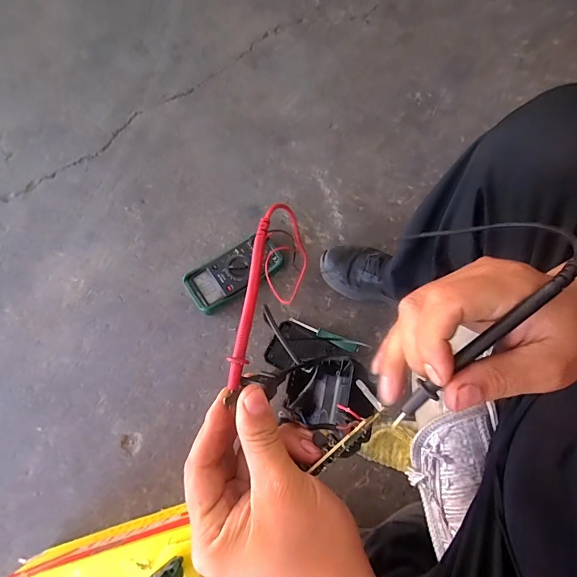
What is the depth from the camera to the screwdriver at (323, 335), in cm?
75.8
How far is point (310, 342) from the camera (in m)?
0.737
